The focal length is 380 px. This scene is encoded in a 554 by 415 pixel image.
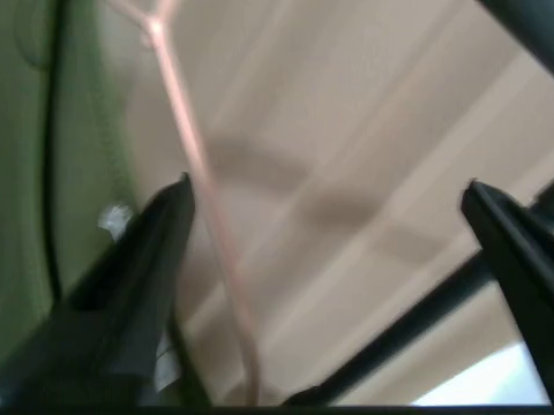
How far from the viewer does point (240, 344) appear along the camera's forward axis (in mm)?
724

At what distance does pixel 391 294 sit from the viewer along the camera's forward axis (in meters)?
0.700

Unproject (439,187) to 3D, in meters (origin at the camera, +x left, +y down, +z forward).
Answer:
(-0.227, -0.028, 0.508)

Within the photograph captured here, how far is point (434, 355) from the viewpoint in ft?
2.891

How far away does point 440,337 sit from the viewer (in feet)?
2.708

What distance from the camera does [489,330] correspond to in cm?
82.7

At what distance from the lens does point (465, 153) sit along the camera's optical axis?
469mm

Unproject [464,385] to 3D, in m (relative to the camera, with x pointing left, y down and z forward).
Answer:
(-0.481, 0.457, 0.920)

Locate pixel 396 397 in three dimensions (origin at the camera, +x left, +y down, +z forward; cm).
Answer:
(-32.5, 51.6, 99.0)

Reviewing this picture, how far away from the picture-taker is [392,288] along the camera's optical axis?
0.688 meters

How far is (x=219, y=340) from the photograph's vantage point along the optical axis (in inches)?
27.77

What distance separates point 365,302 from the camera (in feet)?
2.308
